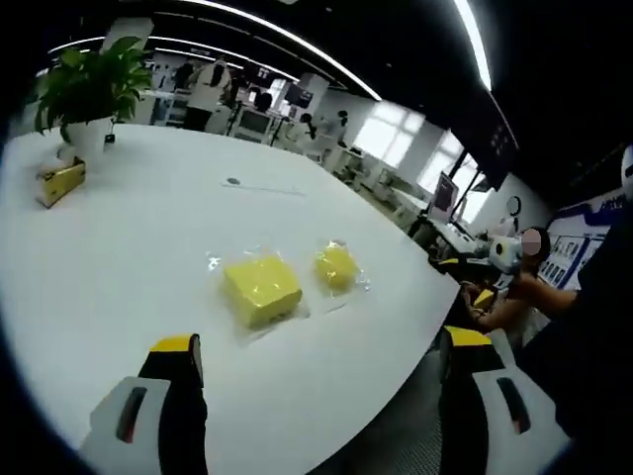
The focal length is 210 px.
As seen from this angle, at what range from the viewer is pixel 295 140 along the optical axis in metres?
2.96

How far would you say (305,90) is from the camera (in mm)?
3082

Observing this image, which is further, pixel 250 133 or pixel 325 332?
pixel 250 133

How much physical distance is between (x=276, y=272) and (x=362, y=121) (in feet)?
20.06

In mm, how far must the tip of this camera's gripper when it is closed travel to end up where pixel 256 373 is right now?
132

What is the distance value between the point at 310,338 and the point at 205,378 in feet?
0.48

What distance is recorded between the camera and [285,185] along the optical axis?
68.0 centimetres

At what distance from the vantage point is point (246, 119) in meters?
2.19

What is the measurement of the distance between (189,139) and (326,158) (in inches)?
141.90

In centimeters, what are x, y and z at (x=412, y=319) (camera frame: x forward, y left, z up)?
(39.2, -19.8, -17.4)

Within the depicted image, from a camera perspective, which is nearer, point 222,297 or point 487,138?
point 222,297

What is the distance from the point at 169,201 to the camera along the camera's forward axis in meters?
0.33

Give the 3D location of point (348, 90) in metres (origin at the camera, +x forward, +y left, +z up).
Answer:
(5.340, -0.891, 4.601)

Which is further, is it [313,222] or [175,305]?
[313,222]

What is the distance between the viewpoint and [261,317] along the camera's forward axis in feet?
0.76

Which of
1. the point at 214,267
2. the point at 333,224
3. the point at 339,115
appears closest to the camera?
the point at 214,267

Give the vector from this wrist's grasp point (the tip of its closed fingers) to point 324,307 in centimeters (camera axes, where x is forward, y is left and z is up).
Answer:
(19.6, -1.0, -6.0)

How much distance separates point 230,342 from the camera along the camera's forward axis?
200 millimetres

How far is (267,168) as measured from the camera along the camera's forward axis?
750 mm

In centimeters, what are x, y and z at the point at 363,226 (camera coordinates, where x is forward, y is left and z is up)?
(70.8, -14.8, 4.0)

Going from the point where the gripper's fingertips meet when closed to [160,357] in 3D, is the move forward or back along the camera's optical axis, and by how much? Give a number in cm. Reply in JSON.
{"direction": "back", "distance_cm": 6.7}

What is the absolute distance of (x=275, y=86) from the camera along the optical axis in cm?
526.9

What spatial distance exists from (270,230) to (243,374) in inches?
11.70

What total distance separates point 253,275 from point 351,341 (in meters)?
0.17

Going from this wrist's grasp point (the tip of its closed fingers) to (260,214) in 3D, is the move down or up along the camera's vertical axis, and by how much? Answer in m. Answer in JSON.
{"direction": "up", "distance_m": 0.104}

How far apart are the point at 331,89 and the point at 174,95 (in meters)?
5.47

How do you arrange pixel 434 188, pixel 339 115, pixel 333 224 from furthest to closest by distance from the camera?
pixel 434 188 → pixel 339 115 → pixel 333 224
